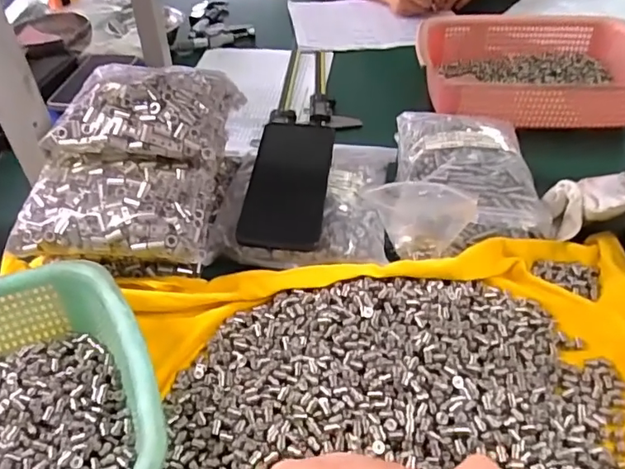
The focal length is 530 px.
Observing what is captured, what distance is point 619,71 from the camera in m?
0.750

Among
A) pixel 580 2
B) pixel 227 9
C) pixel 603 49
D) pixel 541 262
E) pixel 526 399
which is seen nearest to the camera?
pixel 526 399

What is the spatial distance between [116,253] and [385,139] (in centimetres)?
38.4

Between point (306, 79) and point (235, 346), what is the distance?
0.494 m

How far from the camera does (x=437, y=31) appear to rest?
2.561ft

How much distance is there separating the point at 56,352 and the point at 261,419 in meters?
0.179

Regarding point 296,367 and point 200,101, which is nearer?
point 296,367

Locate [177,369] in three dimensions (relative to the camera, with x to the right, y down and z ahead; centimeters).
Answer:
(-10.9, 11.0, 42.3)

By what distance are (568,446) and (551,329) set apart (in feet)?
0.354

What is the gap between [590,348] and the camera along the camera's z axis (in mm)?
446

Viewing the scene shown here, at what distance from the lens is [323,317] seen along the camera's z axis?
43.2cm

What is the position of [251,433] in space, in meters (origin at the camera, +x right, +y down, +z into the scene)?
(-0.043, 0.139, 0.367)

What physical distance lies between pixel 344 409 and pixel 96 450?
175mm

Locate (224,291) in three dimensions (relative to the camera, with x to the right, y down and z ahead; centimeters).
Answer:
(-7.9, 5.1, 46.9)

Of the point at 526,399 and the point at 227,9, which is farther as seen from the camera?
the point at 227,9

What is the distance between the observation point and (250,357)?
0.420 meters

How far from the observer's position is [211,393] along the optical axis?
0.393 m

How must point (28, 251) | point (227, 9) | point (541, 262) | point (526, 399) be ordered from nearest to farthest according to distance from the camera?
1. point (526, 399)
2. point (28, 251)
3. point (541, 262)
4. point (227, 9)

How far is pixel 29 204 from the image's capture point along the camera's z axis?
0.445 m

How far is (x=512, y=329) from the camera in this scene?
0.441 metres

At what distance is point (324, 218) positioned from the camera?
50.8cm

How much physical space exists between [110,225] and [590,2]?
2.911 feet
